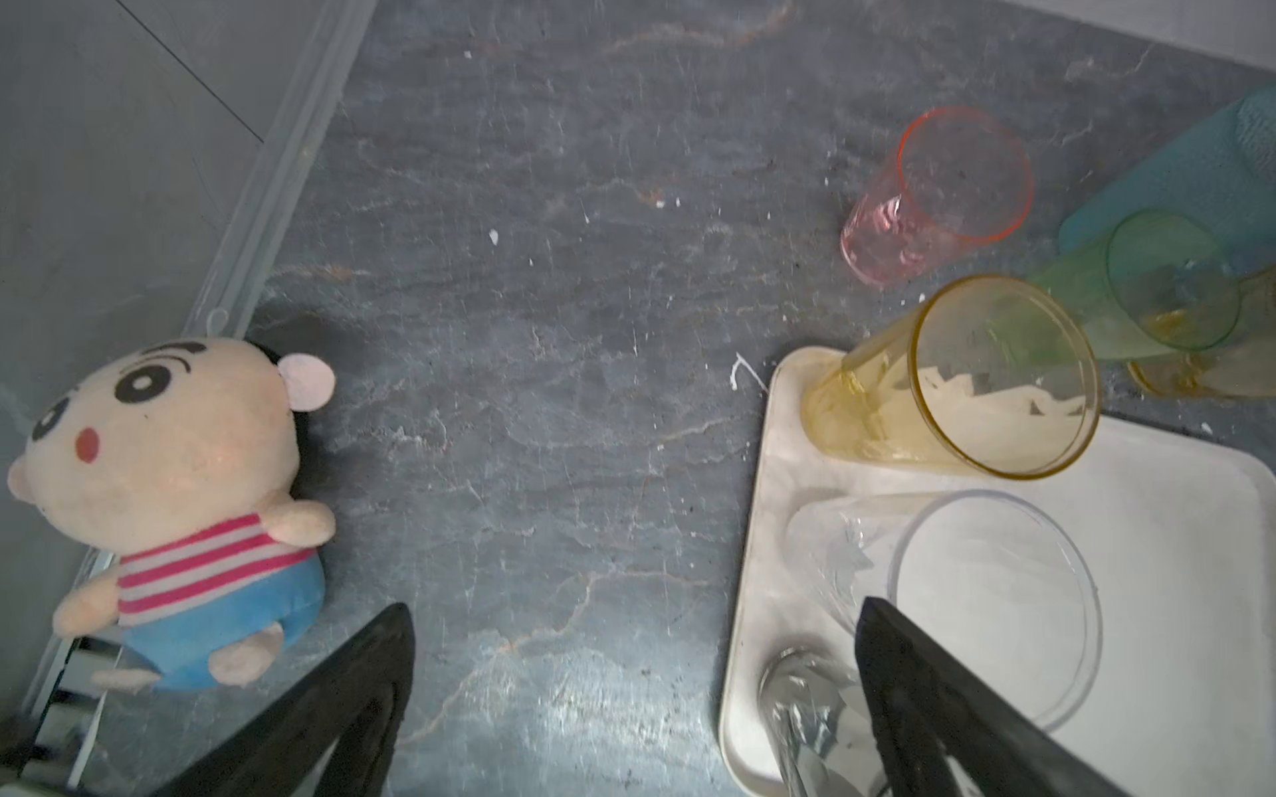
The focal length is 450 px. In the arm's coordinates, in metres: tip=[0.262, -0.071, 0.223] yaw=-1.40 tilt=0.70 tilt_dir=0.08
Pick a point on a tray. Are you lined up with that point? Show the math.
Tray: at (1163, 505)
Spot straight below the gripper: (615, 536)
Gap right in the image: about 0.397 m
Gap up in the image: about 0.016 m
Image right, in the arm's axes = (cos(yaw), sin(yaw)) = (cos(-1.40), sin(-1.40)) = (0.170, -0.985)
Image up, in the arm's axes = (-sin(yaw), cos(yaw)) = (0.985, 0.170)
Move = gap right * image right + gap up * image up = 0.397 * (0.170, -0.985) + 0.016 * (0.985, 0.170) = (0.083, -0.388) m
Goal = tip + move = (0.262, -0.071) + (0.083, -0.388) = (0.345, -0.459) m
Length of the move = sqrt(0.083^2 + (-0.388)^2) = 0.397 m
Lined up (within 0.02 m)? 0.397 >= 0.02, so no
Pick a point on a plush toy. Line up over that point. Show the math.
Plush toy: at (157, 466)
Spot straight below the gripper: (615, 536)
Gap right in the image: about -0.221 m
Gap up in the image: about 0.040 m
Image right, in the arm's axes = (cos(yaw), sin(yaw)) = (cos(-1.40), sin(-1.40)) = (0.170, -0.985)
Image up, in the arm's axes = (-sin(yaw), cos(yaw)) = (0.985, 0.170)
Move = gap right * image right + gap up * image up = -0.221 * (0.170, -0.985) + 0.040 * (0.985, 0.170) = (0.002, 0.224) m
Goal = tip + move = (0.262, -0.071) + (0.002, 0.224) = (0.264, 0.153) m
Length of the move = sqrt(0.002^2 + 0.224^2) = 0.224 m
Already lined up (within 0.02 m)? 0.224 >= 0.02, so no
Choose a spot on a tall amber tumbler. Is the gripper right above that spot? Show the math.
Tall amber tumbler: at (972, 405)
Spot straight below the gripper: (615, 536)
Gap right in the image: about 0.186 m
Gap up in the image: about 0.068 m
Image right, in the arm's axes = (cos(yaw), sin(yaw)) = (cos(-1.40), sin(-1.40)) = (0.170, -0.985)
Image up, in the arm's axes = (-sin(yaw), cos(yaw)) = (0.985, 0.170)
Move = gap right * image right + gap up * image up = 0.186 * (0.170, -0.985) + 0.068 * (0.985, 0.170) = (0.099, -0.172) m
Goal = tip + move = (0.262, -0.071) + (0.099, -0.172) = (0.361, -0.243) m
Length of the move = sqrt(0.099^2 + (-0.172)^2) = 0.198 m
Lined up (within 0.02 m)? 0.198 >= 0.02, so no
